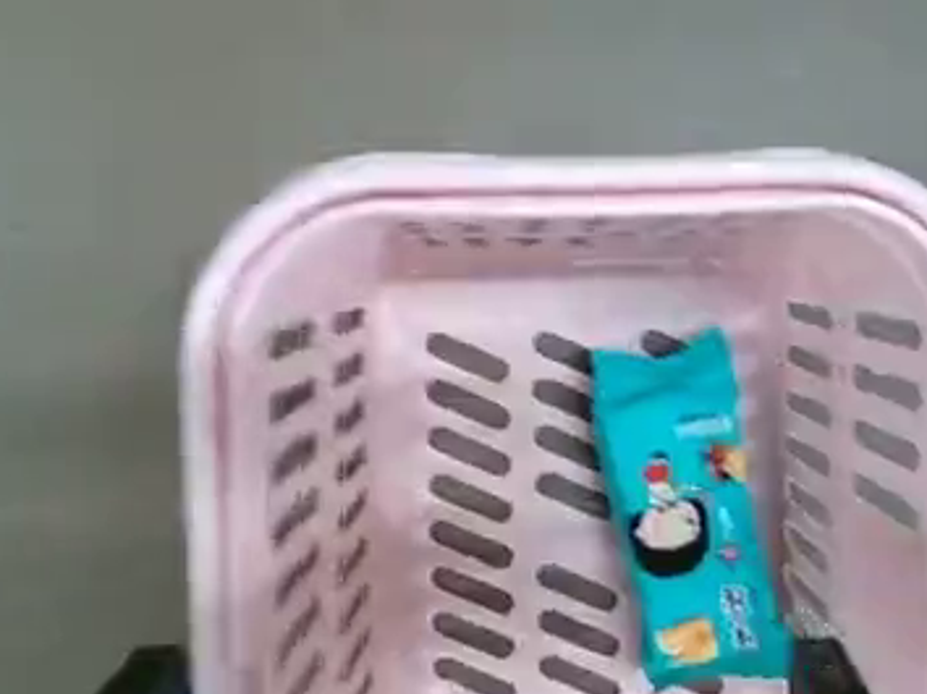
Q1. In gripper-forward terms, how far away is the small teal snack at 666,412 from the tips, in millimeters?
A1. 210 millimeters

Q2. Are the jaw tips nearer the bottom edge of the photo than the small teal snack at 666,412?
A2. yes

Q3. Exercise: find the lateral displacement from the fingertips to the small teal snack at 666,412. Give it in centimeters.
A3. right: 4.8 centimeters

